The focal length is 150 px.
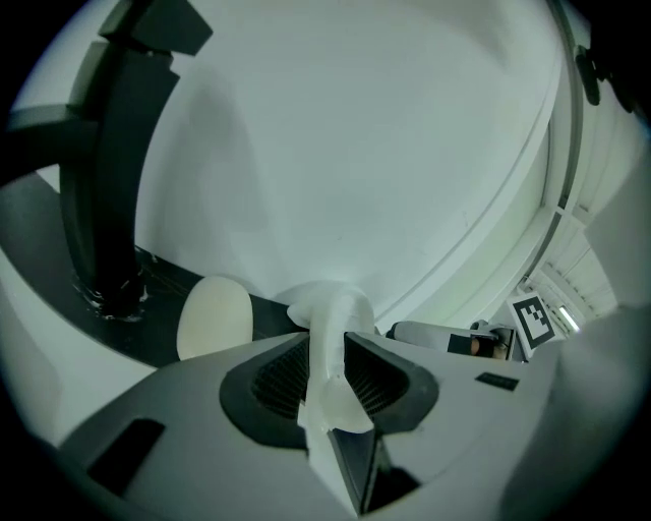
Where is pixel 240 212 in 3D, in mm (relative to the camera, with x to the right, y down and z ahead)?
(-71, -39, 115)

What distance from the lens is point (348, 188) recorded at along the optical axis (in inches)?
5.05

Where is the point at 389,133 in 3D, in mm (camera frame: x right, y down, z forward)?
(54, -108, 105)

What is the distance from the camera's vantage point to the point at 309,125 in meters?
0.091

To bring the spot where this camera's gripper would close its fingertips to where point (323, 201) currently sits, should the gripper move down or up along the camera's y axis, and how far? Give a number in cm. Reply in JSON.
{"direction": "up", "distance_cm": 10.4}

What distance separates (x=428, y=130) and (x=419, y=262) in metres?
0.179

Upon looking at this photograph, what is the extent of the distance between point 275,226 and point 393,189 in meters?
0.120

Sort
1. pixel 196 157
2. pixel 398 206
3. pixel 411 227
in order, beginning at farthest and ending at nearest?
pixel 411 227
pixel 398 206
pixel 196 157

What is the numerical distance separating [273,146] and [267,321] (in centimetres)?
17.7

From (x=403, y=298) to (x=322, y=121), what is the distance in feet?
0.973

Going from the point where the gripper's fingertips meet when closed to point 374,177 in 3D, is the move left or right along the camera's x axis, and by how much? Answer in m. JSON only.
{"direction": "right", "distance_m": 0.036}

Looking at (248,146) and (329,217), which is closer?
(248,146)

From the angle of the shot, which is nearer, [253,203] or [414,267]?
[253,203]

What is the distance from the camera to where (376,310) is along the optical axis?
0.273 m

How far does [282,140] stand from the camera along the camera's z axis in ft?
0.305

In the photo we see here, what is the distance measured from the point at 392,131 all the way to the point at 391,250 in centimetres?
13.3

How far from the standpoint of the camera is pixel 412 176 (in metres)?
0.134

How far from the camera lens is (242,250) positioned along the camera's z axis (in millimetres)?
136

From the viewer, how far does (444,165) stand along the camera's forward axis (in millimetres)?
133

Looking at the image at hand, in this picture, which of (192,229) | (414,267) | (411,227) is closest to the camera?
(192,229)

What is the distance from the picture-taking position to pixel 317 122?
91 mm

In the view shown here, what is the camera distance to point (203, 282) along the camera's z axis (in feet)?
0.417

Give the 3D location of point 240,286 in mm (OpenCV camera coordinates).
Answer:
(-91, 29, 149)

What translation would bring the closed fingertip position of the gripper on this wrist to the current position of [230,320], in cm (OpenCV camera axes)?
(-9.3, 0.1, 0.9)

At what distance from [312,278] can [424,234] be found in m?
0.161

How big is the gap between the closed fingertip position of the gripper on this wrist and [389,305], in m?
0.201

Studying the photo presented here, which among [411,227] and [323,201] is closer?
[323,201]
